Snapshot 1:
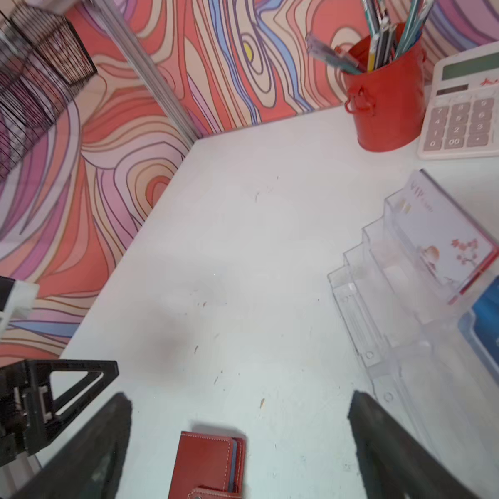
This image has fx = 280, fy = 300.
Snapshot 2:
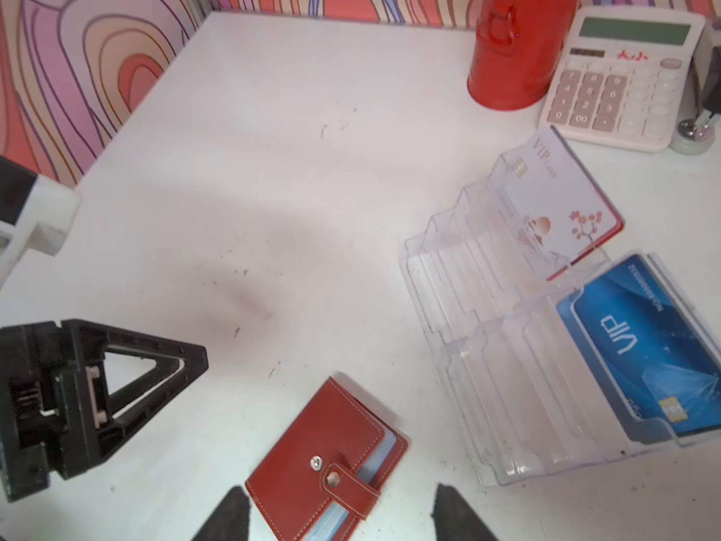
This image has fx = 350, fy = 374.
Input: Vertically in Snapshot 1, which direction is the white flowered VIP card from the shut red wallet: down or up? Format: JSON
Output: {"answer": "up"}
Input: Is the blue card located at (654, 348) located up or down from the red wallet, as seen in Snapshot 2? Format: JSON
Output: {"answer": "up"}
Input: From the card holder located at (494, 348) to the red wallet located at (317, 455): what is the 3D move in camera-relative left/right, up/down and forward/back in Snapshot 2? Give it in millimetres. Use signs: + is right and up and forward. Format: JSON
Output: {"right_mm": -150, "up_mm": -74, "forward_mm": -29}
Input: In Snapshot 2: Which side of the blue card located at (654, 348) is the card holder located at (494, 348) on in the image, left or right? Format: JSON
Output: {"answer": "left"}
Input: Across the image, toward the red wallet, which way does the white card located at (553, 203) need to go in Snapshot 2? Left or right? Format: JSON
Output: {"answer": "left"}
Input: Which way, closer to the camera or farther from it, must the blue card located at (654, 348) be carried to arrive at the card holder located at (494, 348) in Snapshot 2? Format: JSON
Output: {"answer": "farther"}
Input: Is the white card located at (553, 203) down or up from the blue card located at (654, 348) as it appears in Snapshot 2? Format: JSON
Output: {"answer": "up"}
